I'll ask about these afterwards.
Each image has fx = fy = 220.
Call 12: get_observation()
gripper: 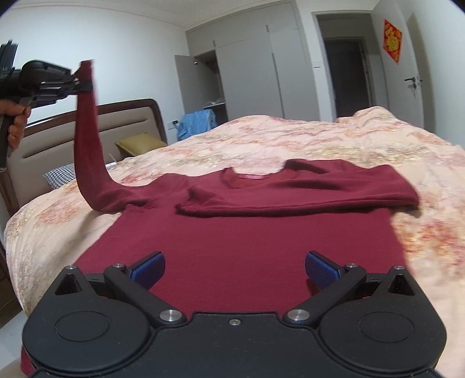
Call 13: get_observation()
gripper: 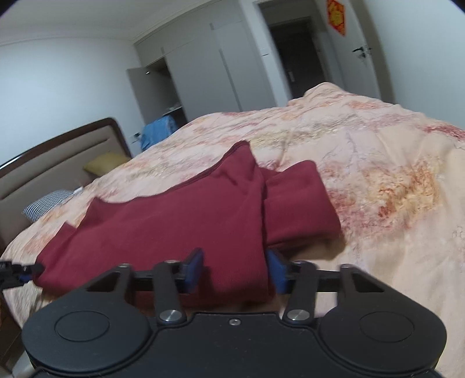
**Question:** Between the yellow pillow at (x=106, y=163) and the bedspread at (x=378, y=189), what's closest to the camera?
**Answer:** the bedspread

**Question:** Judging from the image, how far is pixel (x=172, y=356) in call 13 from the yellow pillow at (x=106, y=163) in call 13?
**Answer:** approx. 203.6cm

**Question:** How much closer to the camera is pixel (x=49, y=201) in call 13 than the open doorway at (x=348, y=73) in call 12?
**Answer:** 208.8cm

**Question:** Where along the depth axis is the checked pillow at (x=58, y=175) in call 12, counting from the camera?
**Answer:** approx. 103.1cm

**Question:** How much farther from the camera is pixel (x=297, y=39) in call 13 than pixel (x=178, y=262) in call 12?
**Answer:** 293.3cm

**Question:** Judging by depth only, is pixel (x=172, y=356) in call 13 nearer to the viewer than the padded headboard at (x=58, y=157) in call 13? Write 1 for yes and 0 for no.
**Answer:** 1

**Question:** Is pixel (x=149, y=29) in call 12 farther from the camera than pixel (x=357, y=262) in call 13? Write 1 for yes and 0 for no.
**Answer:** 1

